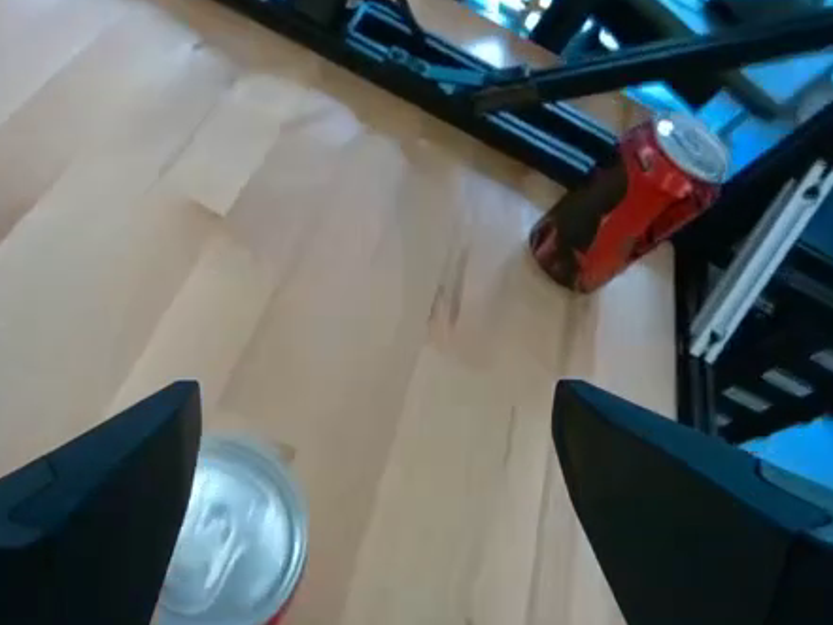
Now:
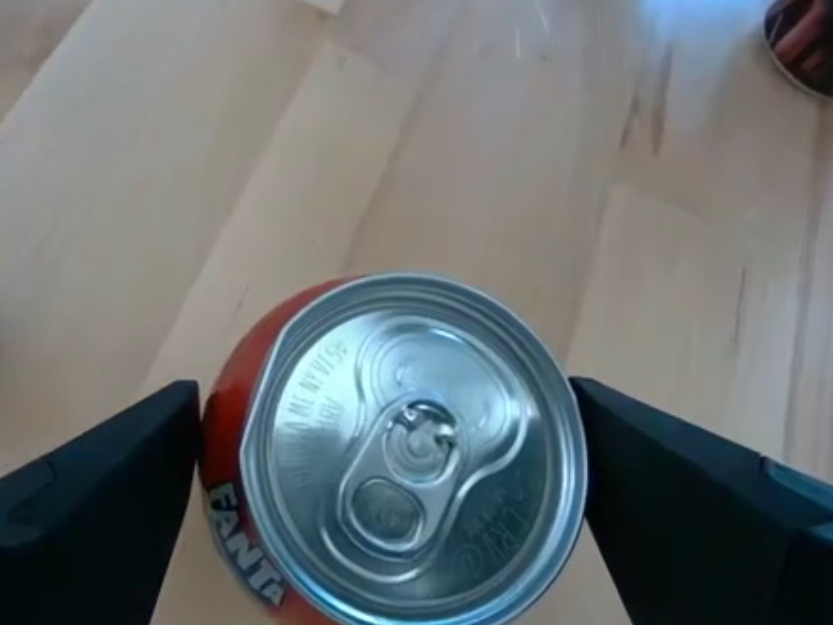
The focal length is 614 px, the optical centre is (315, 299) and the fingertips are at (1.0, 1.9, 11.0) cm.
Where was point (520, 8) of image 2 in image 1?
[362, 217]
